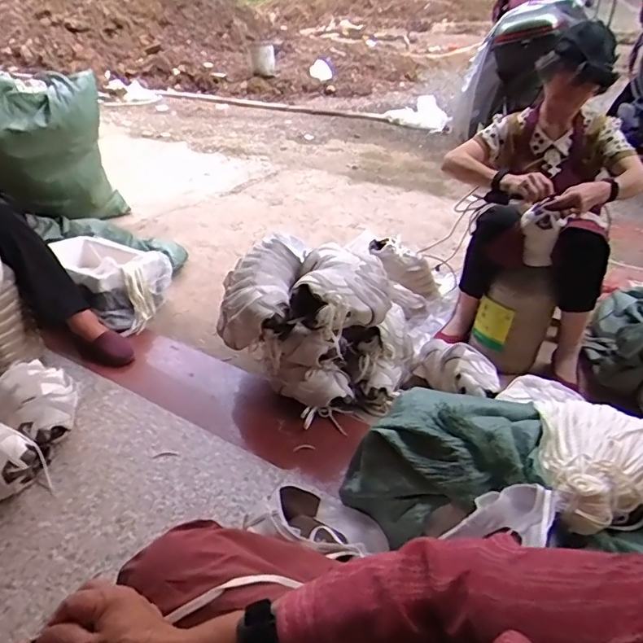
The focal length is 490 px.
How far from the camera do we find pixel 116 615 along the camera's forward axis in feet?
1.28

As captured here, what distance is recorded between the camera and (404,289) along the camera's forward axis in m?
1.72

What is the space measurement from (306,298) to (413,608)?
31.07 inches

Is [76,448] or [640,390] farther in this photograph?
[640,390]

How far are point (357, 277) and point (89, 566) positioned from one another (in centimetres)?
79.5

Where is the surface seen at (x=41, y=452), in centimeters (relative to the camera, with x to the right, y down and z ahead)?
(-59.4, 27.7, 104.5)

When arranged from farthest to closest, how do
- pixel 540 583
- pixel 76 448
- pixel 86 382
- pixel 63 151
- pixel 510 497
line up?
pixel 63 151 → pixel 86 382 → pixel 76 448 → pixel 510 497 → pixel 540 583

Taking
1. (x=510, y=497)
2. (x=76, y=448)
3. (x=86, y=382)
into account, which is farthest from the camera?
(x=86, y=382)

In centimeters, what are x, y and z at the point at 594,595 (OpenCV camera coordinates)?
(14.9, 14.9, 26.8)

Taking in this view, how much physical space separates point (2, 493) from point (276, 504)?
557 mm

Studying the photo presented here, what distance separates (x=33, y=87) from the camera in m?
1.96

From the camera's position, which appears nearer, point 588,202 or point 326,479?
point 326,479

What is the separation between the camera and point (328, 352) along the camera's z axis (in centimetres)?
114.2

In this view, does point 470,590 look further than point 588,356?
No

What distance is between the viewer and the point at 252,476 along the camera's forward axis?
42.14 inches

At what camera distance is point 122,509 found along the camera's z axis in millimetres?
1002

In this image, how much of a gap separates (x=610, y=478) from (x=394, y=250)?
119.6 centimetres

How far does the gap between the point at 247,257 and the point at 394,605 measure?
3.335ft

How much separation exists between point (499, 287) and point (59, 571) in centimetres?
123.9

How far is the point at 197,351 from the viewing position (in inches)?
55.88

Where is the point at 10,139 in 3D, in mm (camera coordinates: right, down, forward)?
(-1147, -670, 1813)

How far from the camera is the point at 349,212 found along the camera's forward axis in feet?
8.96

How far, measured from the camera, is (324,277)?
43.57 inches
